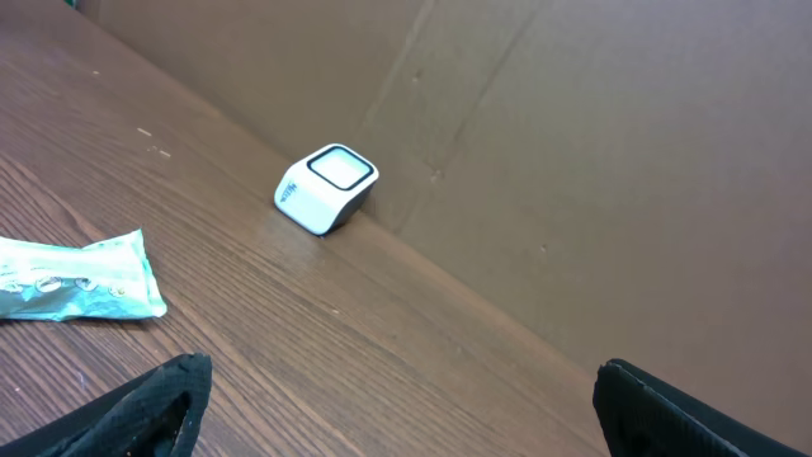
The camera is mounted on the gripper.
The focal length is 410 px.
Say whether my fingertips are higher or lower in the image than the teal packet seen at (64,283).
lower

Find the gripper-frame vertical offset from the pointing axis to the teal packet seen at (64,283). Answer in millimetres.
down 69 millimetres

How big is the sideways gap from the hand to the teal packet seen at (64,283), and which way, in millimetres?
left 216 millimetres

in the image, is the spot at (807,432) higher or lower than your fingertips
lower

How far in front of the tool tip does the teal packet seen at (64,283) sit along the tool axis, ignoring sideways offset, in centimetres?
14.8 centimetres

